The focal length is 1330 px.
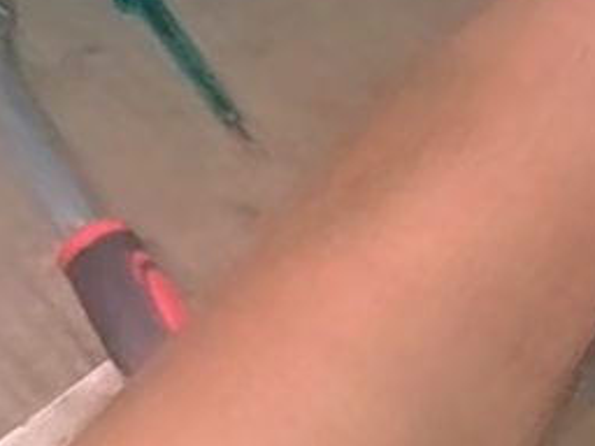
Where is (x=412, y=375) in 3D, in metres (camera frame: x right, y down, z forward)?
(0.016, 0.021, 0.185)

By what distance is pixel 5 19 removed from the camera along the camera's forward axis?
430 mm

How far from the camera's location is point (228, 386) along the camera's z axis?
0.614ft

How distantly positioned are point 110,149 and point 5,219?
4.1 cm

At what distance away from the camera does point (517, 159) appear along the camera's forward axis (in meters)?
0.19

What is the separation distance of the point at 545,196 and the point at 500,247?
1.1 cm

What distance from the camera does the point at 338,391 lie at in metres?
0.18

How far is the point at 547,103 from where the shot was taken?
0.642ft

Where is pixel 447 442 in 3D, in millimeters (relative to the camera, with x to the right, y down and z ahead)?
(21, 31, 186)

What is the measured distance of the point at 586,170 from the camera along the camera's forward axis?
0.644 feet

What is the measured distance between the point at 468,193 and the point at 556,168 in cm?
1.4

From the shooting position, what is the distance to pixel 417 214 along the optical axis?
192 mm

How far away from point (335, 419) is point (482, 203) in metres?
0.04

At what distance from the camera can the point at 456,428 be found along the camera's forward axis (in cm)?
18.7

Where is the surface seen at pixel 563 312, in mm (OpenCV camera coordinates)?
(40, 13, 198)

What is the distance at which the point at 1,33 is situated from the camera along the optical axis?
0.43 metres
